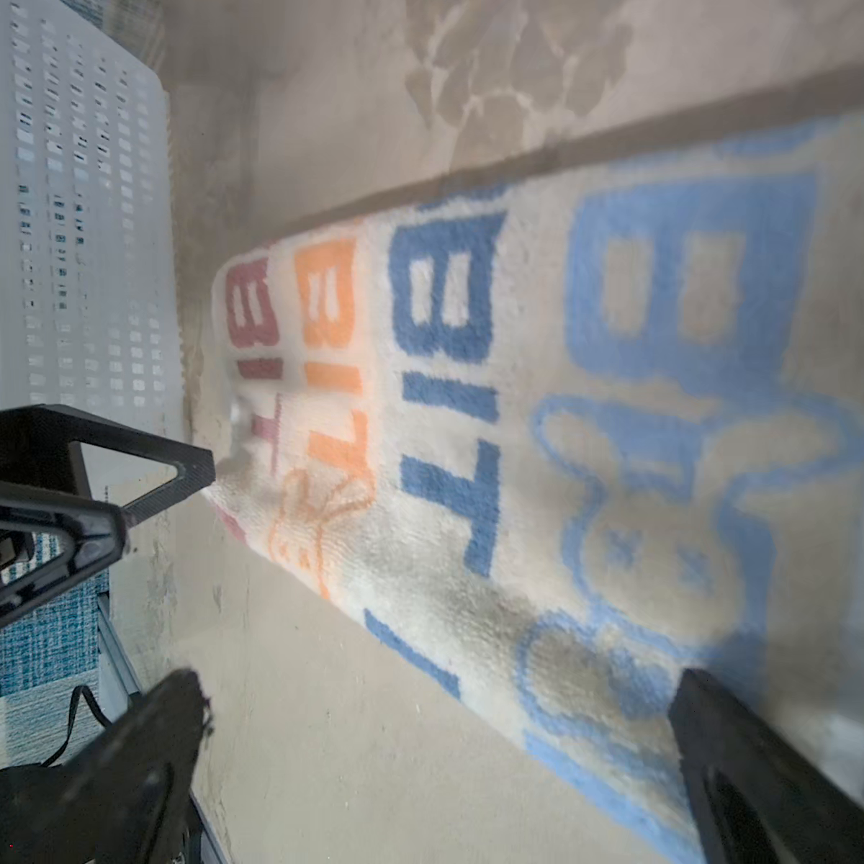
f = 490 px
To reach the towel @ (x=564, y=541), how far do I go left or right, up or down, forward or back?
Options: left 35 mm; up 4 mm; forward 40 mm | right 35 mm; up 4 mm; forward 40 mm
right 35 mm; up 4 mm; forward 40 mm
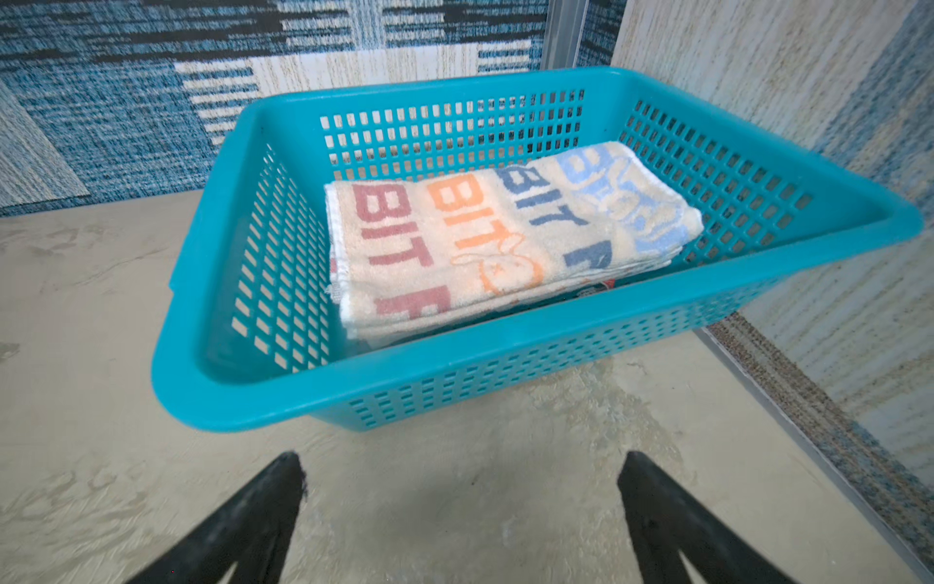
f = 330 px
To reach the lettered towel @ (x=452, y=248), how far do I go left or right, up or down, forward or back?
Left 4 mm; up 5 mm; forward 160 mm
